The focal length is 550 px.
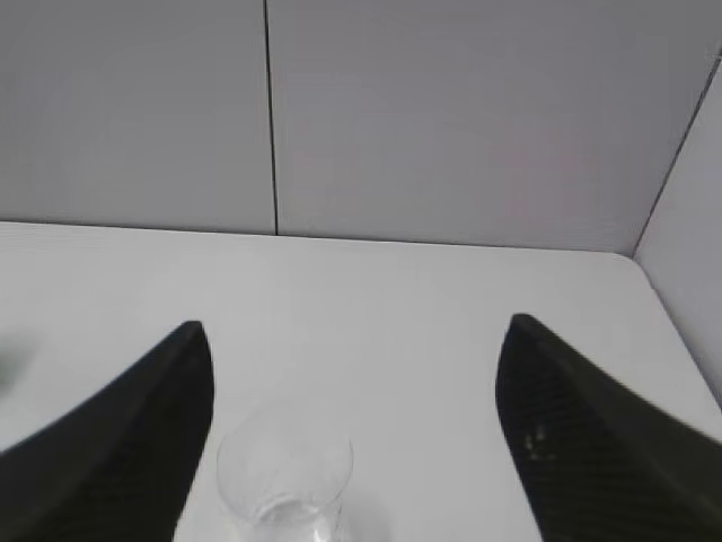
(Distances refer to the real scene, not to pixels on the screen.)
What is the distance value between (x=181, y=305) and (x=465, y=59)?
1.080ft

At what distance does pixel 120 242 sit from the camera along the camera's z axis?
0.56m

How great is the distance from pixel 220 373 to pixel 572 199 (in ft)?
1.22

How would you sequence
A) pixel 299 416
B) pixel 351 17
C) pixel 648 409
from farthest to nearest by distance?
1. pixel 351 17
2. pixel 299 416
3. pixel 648 409

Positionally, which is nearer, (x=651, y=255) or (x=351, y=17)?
(x=351, y=17)

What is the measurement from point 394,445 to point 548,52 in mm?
343

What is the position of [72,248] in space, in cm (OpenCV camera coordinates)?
(-28.8, -0.2, 55.3)

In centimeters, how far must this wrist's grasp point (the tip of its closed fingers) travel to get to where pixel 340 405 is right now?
31.0

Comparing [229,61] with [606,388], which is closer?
[606,388]

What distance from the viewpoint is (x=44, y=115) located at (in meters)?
0.53

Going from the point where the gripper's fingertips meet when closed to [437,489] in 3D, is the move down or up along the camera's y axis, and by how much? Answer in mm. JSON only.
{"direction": "down", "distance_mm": 132}

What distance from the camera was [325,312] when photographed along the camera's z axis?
0.49 metres

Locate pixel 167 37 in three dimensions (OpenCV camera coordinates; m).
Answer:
(-0.168, -0.182, 0.478)

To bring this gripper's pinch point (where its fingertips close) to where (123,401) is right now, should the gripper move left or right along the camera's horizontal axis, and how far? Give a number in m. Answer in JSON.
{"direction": "left", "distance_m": 0.035}

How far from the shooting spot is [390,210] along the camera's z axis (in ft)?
1.88

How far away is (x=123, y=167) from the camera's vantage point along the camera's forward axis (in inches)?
21.88

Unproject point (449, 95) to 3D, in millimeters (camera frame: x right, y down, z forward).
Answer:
(77, -139, 497)

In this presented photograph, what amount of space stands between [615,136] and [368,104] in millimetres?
229

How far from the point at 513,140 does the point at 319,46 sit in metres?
0.20

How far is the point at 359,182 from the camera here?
555 millimetres

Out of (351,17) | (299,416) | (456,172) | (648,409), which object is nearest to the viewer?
(648,409)

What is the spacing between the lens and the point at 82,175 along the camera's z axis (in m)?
0.56

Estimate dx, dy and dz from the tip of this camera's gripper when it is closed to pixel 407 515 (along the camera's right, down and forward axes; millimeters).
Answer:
(29, 142, 232)

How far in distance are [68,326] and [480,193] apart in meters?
0.40

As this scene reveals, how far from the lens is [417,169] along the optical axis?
1.785ft

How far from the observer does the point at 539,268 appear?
550 millimetres

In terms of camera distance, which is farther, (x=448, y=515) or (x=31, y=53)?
(x=31, y=53)
